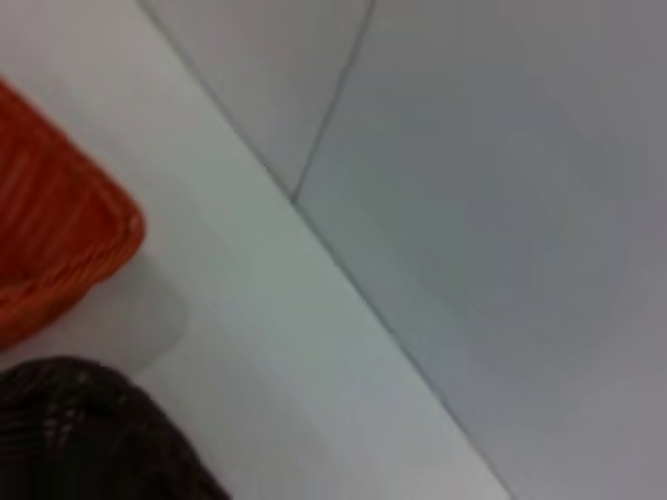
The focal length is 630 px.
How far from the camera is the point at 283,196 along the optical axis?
0.534 meters

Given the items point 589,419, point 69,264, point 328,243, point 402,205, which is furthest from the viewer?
point 328,243

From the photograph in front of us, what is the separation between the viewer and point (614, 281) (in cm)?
32.4

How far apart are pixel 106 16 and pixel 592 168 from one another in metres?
0.491

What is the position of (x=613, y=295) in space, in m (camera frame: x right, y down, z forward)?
(0.140, 0.023, 0.327)

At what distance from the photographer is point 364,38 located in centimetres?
41.7

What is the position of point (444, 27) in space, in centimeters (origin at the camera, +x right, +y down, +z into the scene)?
(6.0, -12.8, 36.4)

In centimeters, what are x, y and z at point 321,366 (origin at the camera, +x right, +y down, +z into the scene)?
(-1.3, 7.9, 43.4)

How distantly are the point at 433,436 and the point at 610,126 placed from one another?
23.4 centimetres

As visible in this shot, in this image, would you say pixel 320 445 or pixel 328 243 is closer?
pixel 320 445

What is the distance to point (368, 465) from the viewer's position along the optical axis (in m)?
0.398

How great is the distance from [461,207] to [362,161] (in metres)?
0.096

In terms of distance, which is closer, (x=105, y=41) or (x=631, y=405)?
(x=631, y=405)

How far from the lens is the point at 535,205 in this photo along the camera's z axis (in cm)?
34.8

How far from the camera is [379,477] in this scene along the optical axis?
0.395 meters

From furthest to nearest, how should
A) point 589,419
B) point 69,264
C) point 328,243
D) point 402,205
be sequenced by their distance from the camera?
point 328,243
point 402,205
point 589,419
point 69,264

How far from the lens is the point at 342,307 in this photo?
1.556 ft

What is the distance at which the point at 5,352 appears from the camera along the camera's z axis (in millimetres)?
359

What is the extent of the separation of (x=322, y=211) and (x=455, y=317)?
0.149 metres

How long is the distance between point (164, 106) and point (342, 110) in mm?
184

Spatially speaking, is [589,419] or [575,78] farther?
[589,419]

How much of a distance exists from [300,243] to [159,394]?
17.2cm

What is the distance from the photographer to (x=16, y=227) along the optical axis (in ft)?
1.269
